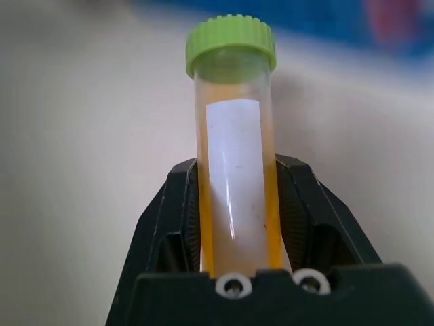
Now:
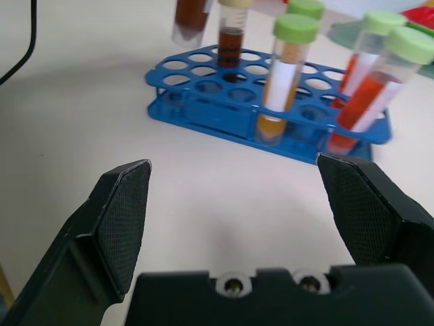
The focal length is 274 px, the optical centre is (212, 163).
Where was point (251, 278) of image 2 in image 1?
on the gripper
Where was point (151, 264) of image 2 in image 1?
[126, 233]
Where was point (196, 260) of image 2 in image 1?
hidden
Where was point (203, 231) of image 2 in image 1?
hidden
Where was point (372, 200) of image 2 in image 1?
on the gripper
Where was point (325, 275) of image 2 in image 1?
on the gripper
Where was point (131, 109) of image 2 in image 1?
[99, 15]
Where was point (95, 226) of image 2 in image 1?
on the gripper
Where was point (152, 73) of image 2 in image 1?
out of view
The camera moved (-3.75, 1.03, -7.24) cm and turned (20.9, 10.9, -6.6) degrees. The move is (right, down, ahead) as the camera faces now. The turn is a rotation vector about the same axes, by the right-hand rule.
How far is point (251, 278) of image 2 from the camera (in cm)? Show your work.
Same point in image 1: it moves with the camera, so can't triangulate
Depth ≈ 5.5 cm
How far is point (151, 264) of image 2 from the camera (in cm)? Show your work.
Same point in image 1: (126, 233)
Lens distortion: small
With the camera's turn undone = (126, 233) rotated by (-20.9, -10.9, 6.6) degrees = (23, 353)
Disparity in x = 23 − 151 = -128 px
Pixels from centre = 23 − 212 = -189 px
Depth = (focal length × move right − pixels from centre × move ahead) ÷ disparity = (274 × (-3.75) − (-189) × (-7.24)) ÷ (-128) = (-1027.5 − 1368.36) ÷ (-128) = -2395.86 ÷ (-128) = 18.7 cm
